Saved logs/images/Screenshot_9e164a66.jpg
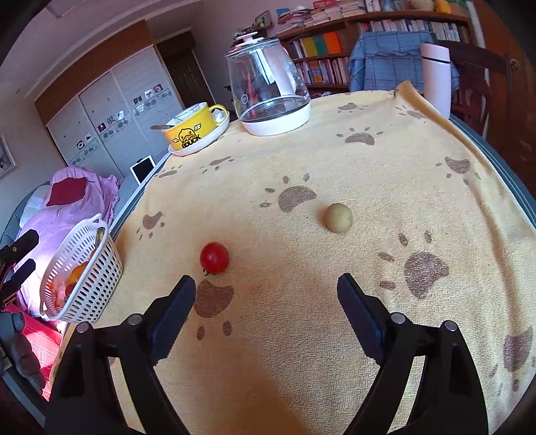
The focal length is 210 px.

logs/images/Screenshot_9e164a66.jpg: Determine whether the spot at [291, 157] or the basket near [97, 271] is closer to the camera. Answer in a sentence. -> Of the spot at [291, 157] and the basket near [97, 271], the shallower in depth is the basket near [97, 271].
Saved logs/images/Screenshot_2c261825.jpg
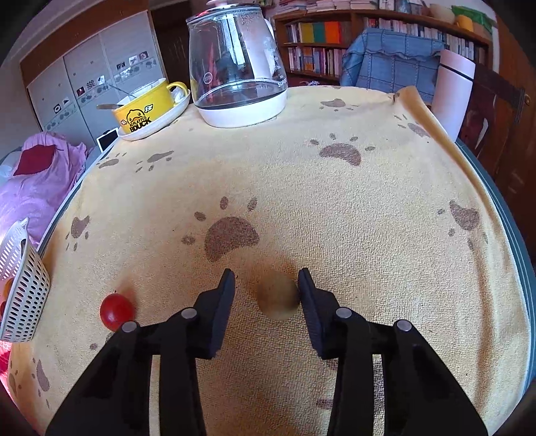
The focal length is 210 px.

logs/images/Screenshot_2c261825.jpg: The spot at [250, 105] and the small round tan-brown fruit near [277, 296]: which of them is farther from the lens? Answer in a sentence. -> Of the spot at [250, 105] and the small round tan-brown fruit near [277, 296], the one farther from the camera is the spot at [250, 105].
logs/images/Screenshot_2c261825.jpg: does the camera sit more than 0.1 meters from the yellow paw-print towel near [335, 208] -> yes
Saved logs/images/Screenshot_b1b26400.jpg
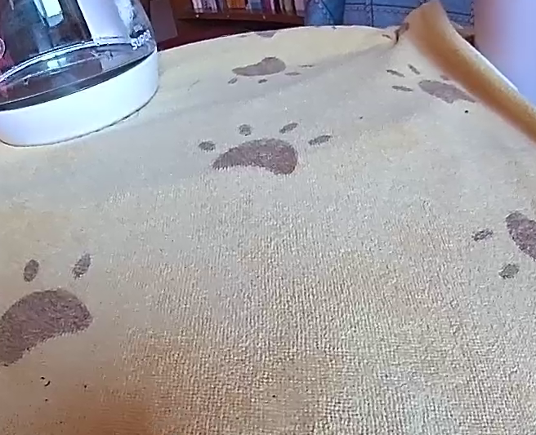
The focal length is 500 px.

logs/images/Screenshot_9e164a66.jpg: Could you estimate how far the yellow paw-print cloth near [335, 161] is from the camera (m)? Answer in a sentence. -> The camera is separated from the yellow paw-print cloth near [335, 161] by 0.253 meters.
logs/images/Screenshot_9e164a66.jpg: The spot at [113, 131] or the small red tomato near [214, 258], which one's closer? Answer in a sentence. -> Between the spot at [113, 131] and the small red tomato near [214, 258], the nearer to the camera turns out to be the small red tomato near [214, 258].
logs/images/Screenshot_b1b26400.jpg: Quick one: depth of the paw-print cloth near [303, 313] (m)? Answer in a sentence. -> From where the picture was taken, the paw-print cloth near [303, 313] is about 0.184 meters away.
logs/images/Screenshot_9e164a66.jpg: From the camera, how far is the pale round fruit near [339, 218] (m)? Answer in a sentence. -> Along the camera's viewing axis, the pale round fruit near [339, 218] is 0.170 meters out.
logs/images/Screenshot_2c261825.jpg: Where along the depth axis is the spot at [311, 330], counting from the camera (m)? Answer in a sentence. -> The camera's distance to the spot at [311, 330] comes out to 0.081 meters.
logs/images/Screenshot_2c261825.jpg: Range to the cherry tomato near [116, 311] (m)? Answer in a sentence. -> The cherry tomato near [116, 311] is at a depth of 0.107 meters.
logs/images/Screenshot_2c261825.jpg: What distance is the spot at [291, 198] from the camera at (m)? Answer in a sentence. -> The scene depth at the spot at [291, 198] is 0.177 meters.
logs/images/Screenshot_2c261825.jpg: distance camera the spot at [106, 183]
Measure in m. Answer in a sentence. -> Seen from the camera, the spot at [106, 183] lies at a depth of 0.246 meters.
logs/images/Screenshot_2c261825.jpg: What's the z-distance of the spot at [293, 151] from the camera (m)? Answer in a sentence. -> Along the camera's viewing axis, the spot at [293, 151] is 0.215 meters out.
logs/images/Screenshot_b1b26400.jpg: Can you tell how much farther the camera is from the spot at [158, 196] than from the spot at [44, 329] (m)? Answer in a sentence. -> The range offset of the spot at [158, 196] beyond the spot at [44, 329] is 0.068 meters.
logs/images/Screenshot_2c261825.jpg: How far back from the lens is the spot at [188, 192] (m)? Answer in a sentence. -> The range from the camera to the spot at [188, 192] is 0.199 meters.
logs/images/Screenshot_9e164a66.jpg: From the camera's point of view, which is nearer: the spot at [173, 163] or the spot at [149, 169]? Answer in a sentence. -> Between the spot at [173, 163] and the spot at [149, 169], the one closer to the camera is the spot at [173, 163].
